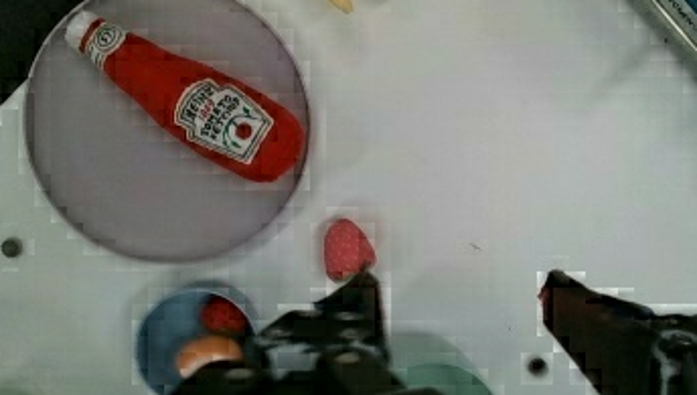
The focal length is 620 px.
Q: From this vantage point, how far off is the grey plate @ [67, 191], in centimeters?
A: I'd estimate 54.6 centimeters.
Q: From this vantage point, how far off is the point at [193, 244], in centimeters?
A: I'd estimate 55.1 centimeters.
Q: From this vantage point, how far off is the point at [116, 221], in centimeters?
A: I'd estimate 54.9 centimeters.
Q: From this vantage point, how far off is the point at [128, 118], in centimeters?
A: I'd estimate 54.6 centimeters.
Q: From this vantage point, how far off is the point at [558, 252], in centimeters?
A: I'd estimate 55.3 centimeters.
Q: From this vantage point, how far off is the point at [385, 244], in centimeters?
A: I'd estimate 55.1 centimeters.
